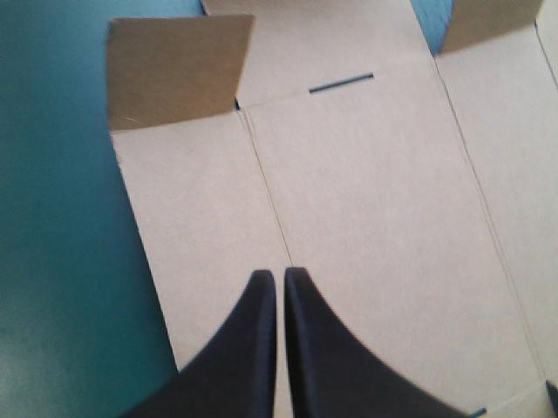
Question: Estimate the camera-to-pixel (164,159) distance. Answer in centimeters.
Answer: around 32.9 centimetres

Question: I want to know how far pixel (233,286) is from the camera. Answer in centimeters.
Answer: around 32.5 centimetres

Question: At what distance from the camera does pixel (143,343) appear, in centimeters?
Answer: around 30.5 centimetres

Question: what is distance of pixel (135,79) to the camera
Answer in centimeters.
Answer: around 28.9 centimetres

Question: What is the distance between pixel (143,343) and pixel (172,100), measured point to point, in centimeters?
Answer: around 17.5 centimetres

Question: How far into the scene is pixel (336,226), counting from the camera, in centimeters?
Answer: around 35.0 centimetres

